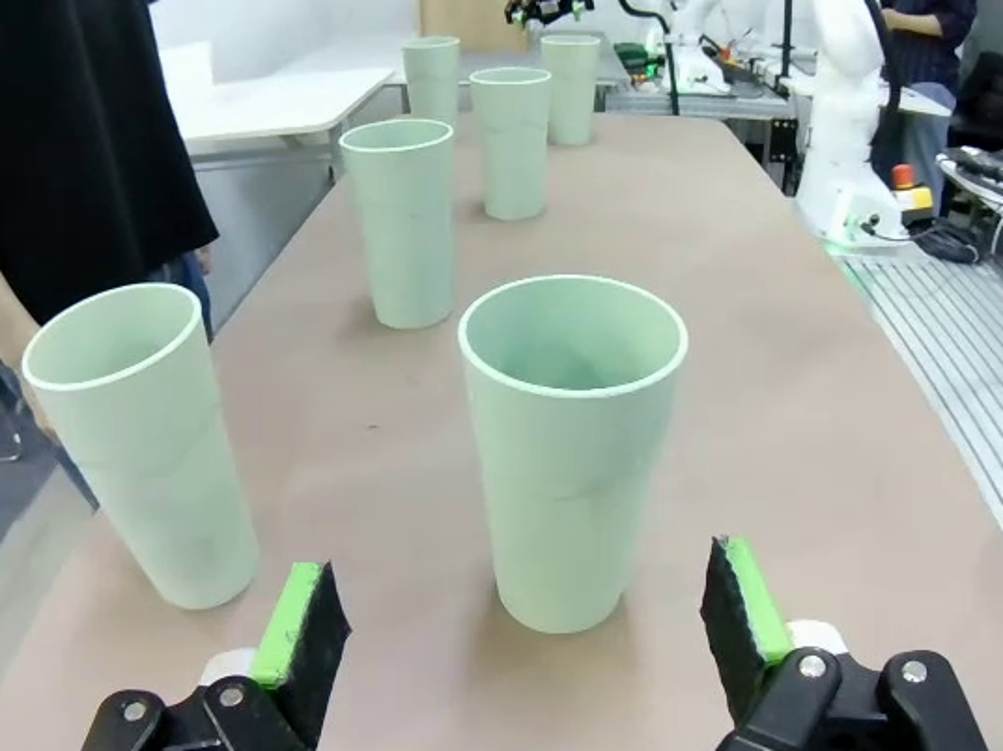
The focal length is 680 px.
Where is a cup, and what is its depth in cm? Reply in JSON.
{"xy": [572, 357], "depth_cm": 30.6}
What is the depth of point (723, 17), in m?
2.579
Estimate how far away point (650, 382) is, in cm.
22.5
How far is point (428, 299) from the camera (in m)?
0.556
